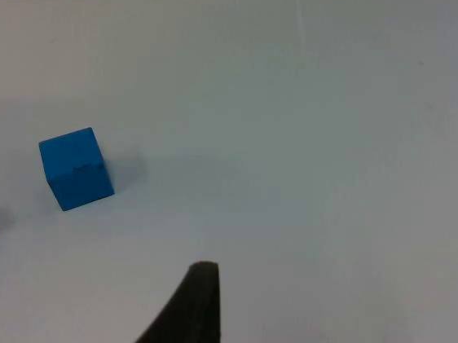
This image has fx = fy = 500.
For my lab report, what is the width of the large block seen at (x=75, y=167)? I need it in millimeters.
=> ~50 millimeters
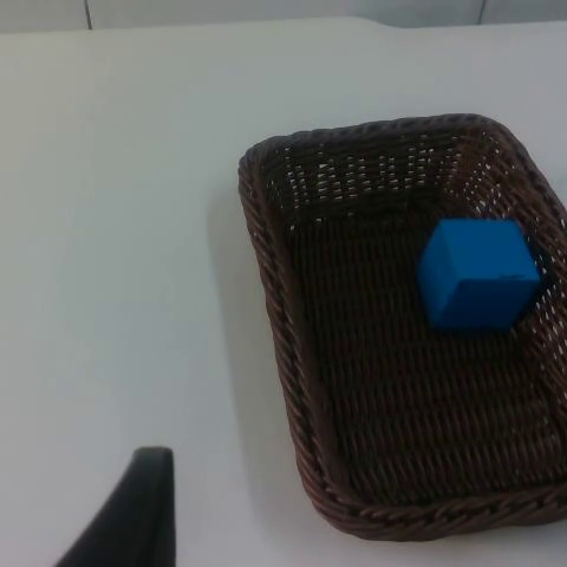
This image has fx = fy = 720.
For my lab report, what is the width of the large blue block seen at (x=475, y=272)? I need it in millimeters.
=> ~76 millimeters
